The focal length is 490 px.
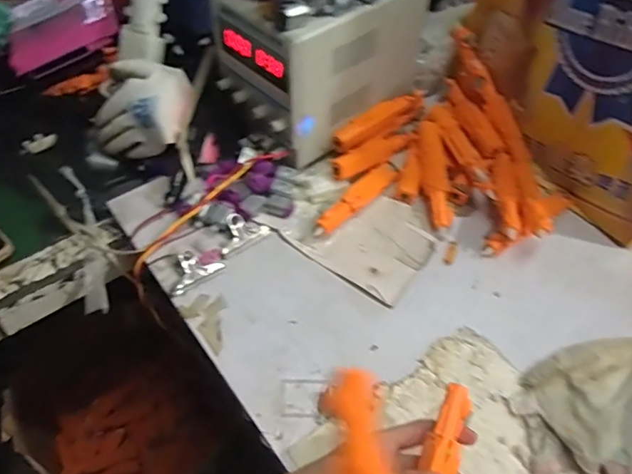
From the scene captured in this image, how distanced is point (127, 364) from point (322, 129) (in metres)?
0.578

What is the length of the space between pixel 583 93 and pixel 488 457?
1.130 feet

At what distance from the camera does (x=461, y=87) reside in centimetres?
58.7

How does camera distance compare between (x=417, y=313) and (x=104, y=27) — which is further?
(x=104, y=27)

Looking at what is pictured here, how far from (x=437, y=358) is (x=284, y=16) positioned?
327mm

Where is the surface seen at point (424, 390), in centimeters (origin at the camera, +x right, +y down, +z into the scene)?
(9.4, 13.3, 42.4)

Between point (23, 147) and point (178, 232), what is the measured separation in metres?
0.238

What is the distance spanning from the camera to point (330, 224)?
1.624ft

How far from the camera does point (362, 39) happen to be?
479mm

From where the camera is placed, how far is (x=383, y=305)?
469 millimetres

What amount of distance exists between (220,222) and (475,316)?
10.42 inches

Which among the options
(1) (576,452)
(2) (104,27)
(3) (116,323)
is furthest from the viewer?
(3) (116,323)

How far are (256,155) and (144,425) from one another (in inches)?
23.09

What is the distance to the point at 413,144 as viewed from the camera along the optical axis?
562 millimetres

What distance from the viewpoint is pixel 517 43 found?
0.523 m

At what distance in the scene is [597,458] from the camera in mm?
383

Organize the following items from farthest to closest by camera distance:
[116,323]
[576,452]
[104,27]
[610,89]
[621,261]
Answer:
[116,323]
[104,27]
[621,261]
[610,89]
[576,452]

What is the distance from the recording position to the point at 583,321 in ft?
1.548

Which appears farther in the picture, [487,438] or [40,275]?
[40,275]

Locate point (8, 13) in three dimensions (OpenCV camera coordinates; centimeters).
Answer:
(-41.3, -29.8, 65.6)

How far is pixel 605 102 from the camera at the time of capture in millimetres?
466

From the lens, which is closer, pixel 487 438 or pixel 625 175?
pixel 487 438

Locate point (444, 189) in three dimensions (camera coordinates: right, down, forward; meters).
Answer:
(0.135, -0.050, 0.526)
